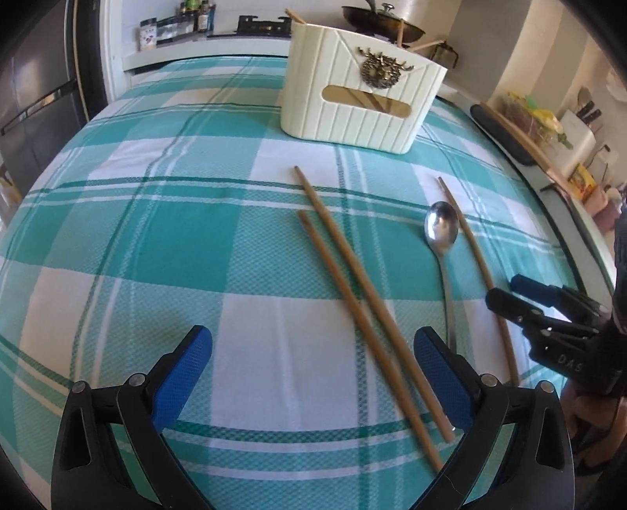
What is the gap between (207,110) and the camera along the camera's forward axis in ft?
0.81

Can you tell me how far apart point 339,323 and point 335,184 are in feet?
0.40

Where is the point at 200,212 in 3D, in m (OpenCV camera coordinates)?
(-0.080, -0.034, 0.159)

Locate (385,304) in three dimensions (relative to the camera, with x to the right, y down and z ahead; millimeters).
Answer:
(46, 28, 145)

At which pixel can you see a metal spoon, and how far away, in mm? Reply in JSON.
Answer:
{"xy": [443, 235], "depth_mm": 176}

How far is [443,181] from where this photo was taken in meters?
0.25

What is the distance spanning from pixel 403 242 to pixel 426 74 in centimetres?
17.4

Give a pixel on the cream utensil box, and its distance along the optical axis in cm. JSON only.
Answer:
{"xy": [361, 105], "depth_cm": 20.2}

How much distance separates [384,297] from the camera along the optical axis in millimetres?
148

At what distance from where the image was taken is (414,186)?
226 mm

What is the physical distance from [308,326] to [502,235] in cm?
25.5

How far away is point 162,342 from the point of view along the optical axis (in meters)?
0.11

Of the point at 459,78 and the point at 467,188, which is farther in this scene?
the point at 459,78

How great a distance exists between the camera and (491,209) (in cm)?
24.6

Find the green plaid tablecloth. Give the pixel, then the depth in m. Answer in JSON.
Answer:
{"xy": [156, 235], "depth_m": 0.143}

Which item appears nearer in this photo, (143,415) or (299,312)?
(143,415)

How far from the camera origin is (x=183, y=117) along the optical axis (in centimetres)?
23.3

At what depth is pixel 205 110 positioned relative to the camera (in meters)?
0.25

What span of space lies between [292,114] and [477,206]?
23.6 centimetres

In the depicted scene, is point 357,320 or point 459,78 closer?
point 357,320
